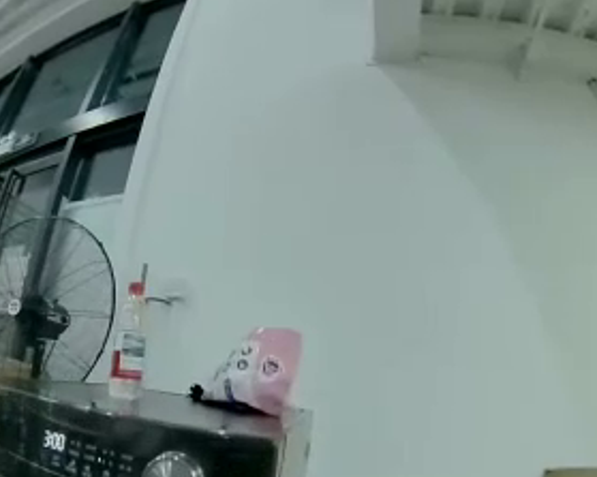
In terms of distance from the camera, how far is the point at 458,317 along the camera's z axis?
1010 mm

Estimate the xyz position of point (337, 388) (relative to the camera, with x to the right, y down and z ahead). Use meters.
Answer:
(0.136, 0.459, 0.953)

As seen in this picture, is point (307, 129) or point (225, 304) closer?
point (225, 304)

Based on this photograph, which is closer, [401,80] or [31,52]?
[401,80]

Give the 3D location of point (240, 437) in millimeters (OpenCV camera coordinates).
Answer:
(-51, 194, 275)

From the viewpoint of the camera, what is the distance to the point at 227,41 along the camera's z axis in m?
1.780

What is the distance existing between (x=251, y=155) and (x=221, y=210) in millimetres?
278

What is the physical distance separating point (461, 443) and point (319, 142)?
118.5 centimetres

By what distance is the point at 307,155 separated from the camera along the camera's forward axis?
133.8 centimetres

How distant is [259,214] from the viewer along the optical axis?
4.096 feet

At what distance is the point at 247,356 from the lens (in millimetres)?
565

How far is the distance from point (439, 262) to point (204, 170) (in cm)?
98.4

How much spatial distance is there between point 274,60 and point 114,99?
1.630 meters

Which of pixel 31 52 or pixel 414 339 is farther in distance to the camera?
pixel 31 52

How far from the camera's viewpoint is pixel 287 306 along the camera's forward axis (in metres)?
1.084

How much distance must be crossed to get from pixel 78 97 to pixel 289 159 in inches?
98.23

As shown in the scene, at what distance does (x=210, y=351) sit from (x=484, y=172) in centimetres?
121.1

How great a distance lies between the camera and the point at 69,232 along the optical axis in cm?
177.1

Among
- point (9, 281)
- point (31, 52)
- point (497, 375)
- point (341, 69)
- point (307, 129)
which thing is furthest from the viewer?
point (31, 52)

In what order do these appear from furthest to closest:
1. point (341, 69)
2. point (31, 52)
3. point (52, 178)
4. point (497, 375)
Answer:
point (31, 52)
point (52, 178)
point (341, 69)
point (497, 375)

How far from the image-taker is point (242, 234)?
122.4cm

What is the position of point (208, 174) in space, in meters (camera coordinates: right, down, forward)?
(-0.369, -0.282, 1.369)

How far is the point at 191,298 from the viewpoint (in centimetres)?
114.1
